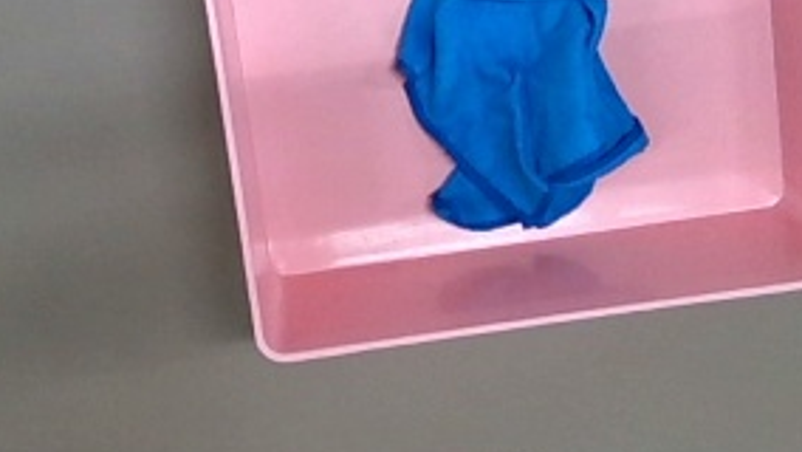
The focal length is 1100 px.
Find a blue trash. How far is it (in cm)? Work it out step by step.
Location: (515, 63)
Opposite edges: (408, 94), (603, 34)
Apparent span = √((603 − 408)² + (94 − 34)²) = 204 px
Physical span ≈ 10.8 cm
Depth = focal length × physical span ÷ apparent span = 1100 × 10.8 ÷ 204 = 58.2 cm
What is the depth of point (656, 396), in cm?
64.7
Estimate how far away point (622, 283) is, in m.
0.57
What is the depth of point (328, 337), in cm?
55.6
